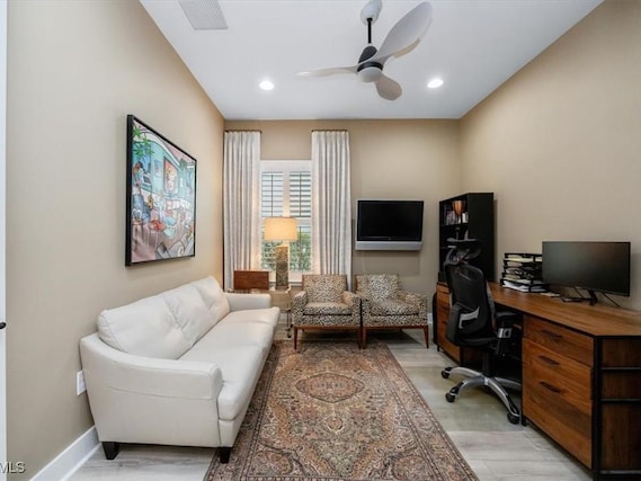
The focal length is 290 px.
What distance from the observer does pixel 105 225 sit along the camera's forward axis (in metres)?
1.75

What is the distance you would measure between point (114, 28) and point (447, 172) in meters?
4.15

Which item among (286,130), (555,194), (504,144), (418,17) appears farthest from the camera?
(286,130)

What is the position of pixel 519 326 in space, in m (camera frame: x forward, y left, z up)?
(2.31, -1.53, -0.66)

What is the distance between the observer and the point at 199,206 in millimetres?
3293

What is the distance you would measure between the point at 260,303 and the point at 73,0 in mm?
2843

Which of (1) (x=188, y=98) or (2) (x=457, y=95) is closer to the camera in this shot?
(1) (x=188, y=98)

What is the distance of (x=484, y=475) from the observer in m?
1.62

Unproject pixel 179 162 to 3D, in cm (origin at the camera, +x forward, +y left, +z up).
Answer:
(264, 132, 72)

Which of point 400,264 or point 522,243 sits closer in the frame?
point 522,243

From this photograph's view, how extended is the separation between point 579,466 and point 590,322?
32.1 inches

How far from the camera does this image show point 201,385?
58.2 inches

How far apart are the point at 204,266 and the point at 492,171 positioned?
370 cm

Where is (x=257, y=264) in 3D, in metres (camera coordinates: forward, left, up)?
(4.20, 0.94, -0.35)

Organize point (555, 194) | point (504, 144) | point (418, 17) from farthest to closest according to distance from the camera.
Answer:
point (504, 144) → point (555, 194) → point (418, 17)

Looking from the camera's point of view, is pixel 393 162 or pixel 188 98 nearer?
pixel 188 98

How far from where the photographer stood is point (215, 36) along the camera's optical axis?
8.09 ft

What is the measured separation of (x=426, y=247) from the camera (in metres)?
4.39

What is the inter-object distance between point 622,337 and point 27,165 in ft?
9.79

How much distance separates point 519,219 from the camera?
3196mm

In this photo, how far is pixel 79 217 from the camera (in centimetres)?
155

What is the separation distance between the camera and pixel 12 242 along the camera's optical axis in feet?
3.92

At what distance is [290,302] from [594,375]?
3.09 m
